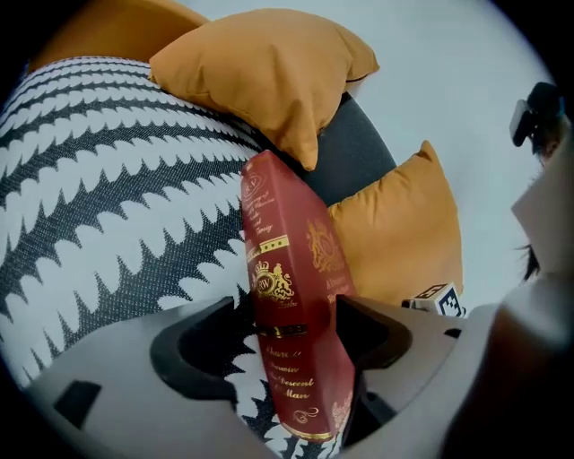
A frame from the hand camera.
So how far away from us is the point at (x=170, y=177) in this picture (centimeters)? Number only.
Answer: 9.1
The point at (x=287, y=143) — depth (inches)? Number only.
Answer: 6.0
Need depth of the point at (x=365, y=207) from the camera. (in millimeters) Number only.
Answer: 258
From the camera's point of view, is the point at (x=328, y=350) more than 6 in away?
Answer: Nope
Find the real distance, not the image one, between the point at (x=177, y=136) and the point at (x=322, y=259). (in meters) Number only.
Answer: 0.211
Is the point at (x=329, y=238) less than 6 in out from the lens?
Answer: Nope
